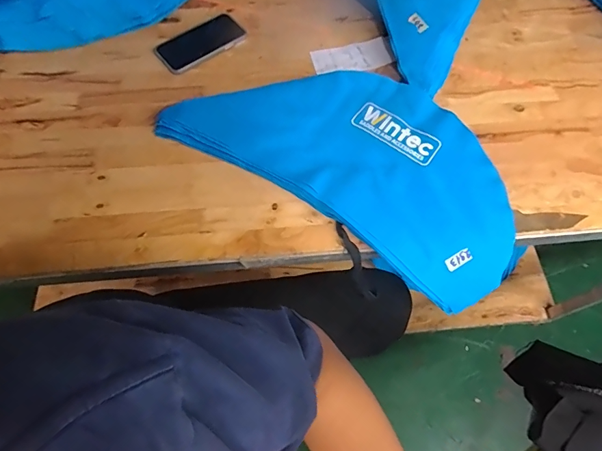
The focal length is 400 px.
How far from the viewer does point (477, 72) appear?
2.138 feet

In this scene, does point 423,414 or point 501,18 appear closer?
point 501,18

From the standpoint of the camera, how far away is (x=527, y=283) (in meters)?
1.18

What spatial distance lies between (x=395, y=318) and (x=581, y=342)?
40.23 inches

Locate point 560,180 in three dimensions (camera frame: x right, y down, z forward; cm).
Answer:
(37.3, -6.6, 56.5)

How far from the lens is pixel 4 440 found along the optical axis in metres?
0.13

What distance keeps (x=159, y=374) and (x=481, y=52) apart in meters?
0.71

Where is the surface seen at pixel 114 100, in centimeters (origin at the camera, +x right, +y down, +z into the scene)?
(-28.6, -19.2, 61.9)

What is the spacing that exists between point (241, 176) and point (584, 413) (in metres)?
0.56

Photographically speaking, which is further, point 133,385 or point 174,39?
point 174,39

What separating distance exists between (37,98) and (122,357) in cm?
59.9

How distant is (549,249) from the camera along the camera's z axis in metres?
1.39

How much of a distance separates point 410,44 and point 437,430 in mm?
1020

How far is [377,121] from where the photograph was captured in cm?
57.0

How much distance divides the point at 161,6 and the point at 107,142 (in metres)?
0.28

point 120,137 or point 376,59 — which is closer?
point 120,137

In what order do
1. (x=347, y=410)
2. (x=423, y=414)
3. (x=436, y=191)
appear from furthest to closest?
(x=423, y=414) → (x=436, y=191) → (x=347, y=410)

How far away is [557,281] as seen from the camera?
1.39m

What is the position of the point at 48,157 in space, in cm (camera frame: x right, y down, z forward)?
(-35.9, -9.7, 57.7)

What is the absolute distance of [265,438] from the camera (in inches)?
10.60

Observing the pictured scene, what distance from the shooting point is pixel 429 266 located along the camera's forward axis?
51.3 cm

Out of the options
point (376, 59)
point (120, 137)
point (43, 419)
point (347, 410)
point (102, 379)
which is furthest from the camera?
point (376, 59)

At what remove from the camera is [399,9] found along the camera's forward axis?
607 mm
